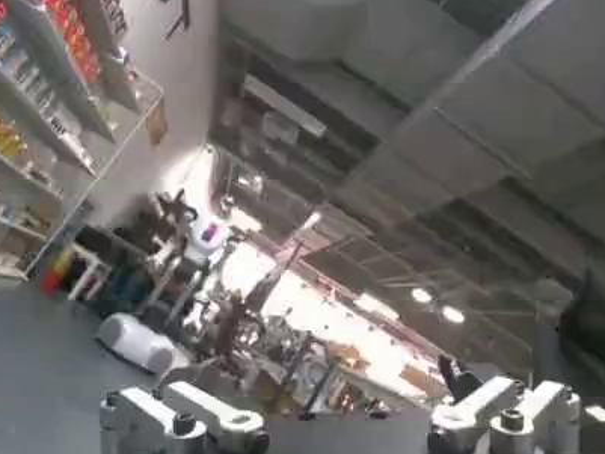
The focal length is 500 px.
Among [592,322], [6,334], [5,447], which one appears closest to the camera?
[592,322]

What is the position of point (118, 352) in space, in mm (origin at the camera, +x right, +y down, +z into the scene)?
(-1458, 992, 3931)

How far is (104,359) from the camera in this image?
12.096 ft

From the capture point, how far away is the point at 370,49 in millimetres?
4917

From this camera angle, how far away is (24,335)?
2963 millimetres

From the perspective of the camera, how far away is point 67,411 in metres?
2.15

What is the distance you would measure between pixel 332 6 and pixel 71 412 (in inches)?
146.67

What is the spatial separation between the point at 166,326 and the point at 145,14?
2565 millimetres

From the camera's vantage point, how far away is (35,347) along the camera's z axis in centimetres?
287.6

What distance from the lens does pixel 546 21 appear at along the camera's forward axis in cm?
277.9

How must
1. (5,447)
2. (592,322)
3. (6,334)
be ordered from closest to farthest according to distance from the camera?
(592,322) < (5,447) < (6,334)

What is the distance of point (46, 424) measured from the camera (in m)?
1.88

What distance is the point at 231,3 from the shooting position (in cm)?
518.6

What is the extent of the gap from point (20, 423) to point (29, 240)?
2608mm

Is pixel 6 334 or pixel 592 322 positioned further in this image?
pixel 6 334

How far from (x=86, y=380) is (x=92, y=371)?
30.5 centimetres

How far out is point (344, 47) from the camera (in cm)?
513.6

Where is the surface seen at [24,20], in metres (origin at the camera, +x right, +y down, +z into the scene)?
(-1.267, -0.940, 2.325)

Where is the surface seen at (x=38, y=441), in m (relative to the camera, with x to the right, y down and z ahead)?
(-0.915, 0.741, 1.700)

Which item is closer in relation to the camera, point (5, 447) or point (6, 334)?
point (5, 447)

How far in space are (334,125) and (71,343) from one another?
4021 millimetres

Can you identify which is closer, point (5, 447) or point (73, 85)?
point (5, 447)

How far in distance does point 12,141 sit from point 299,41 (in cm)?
302.8
